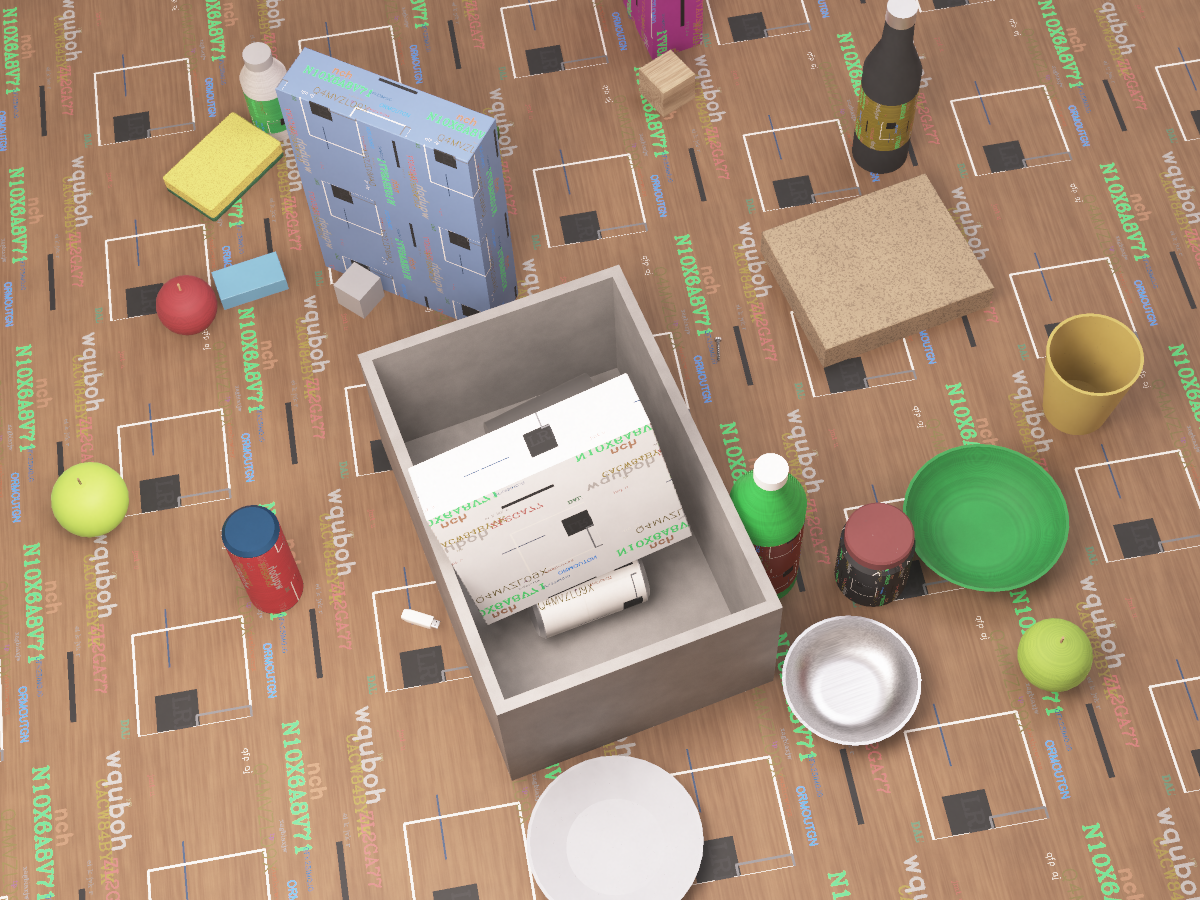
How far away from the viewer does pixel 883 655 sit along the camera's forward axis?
1776mm

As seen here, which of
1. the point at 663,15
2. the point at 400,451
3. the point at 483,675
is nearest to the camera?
the point at 483,675

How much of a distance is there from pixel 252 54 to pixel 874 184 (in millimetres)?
673

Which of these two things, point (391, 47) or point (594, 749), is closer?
point (594, 749)

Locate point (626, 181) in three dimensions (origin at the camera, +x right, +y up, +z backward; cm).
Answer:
(2.9, 28.9, -205.5)

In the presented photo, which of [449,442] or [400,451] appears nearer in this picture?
[400,451]

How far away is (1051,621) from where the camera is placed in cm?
173.9

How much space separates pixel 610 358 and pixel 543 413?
0.309m

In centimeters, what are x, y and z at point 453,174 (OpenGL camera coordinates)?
(-13.4, 25.1, -173.9)

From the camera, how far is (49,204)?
206.6 centimetres

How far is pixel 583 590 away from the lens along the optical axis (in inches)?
68.93

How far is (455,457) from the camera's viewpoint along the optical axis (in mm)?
1619

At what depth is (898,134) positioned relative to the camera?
199.2 centimetres

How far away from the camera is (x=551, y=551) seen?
5.516ft

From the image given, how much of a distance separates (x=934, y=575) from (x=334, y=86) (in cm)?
72.8

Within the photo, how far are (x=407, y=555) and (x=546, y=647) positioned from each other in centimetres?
16.9

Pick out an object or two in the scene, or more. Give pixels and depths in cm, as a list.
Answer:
- box (401, 185): 179.9 cm
- cup (1088, 367): 189.6 cm

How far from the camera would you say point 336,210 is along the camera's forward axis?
6.234 feet
